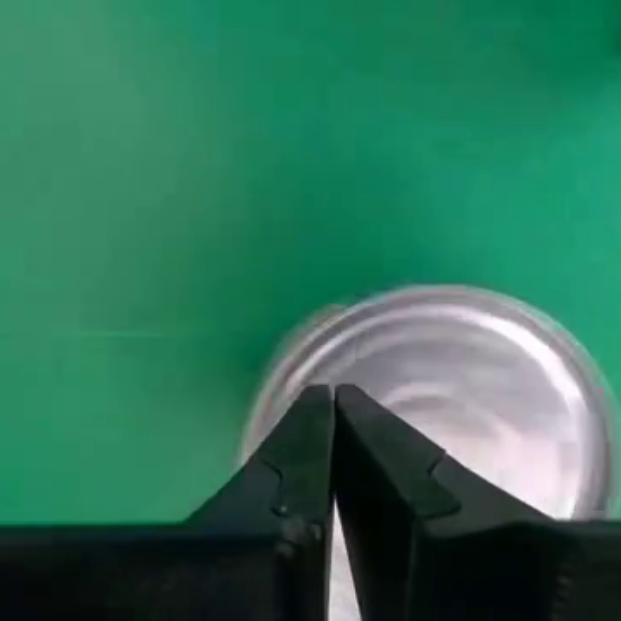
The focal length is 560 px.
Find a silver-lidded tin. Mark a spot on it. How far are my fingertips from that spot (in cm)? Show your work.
Where the fingertips would meet: at (333, 406), depth ≈ 10.9 cm
Silver-lidded tin: at (480, 388), depth ≈ 15.2 cm
Ahead = object depth − fingertip depth = 15.2 − 10.9 = 4.3 cm
Right of the fingertips ≈ 4.4 cm
Down from the fingertips ≈ 0.3 cm
Total distance = √(ahead² + right² + down²) = √(4.3² + 4.4² + 0.3²) = 6.2 cm
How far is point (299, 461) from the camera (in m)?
0.07
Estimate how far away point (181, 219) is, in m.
0.14
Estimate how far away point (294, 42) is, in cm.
14.1
